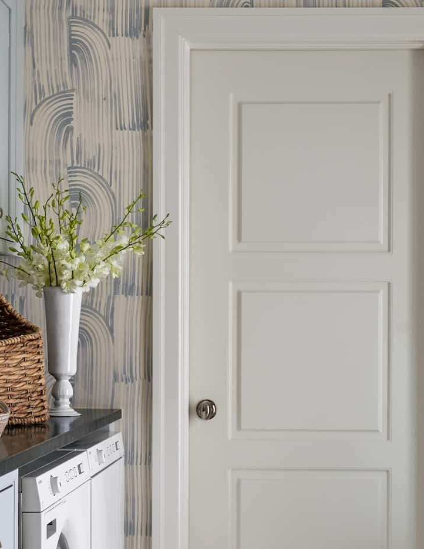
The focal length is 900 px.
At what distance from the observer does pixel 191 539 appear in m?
2.90

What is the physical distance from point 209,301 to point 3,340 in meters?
0.86

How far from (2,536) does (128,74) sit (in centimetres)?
171

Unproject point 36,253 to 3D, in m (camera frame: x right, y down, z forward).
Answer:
(-0.50, -0.06, 2.62)

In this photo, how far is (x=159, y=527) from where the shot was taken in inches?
111

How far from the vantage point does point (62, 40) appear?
296cm

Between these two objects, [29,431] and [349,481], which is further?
[349,481]

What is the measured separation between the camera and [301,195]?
293cm

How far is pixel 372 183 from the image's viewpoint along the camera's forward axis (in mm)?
2921

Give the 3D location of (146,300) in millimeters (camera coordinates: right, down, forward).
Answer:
(-208, 86, 2896)

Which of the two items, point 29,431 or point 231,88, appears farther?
point 231,88

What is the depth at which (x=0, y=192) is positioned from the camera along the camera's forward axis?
8.74ft

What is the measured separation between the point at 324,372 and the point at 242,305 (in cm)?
34

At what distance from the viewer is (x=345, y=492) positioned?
286cm

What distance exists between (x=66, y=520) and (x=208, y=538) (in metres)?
1.04

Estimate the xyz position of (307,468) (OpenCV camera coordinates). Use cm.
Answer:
(31, 63, 287)

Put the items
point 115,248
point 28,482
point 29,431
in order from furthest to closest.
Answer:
point 115,248 → point 29,431 → point 28,482

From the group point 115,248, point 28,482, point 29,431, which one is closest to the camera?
point 28,482

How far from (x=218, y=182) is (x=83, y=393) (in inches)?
31.9

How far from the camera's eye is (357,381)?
9.46 ft

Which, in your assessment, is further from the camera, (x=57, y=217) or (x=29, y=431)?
(x=57, y=217)

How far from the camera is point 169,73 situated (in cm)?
291

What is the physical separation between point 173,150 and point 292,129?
39cm
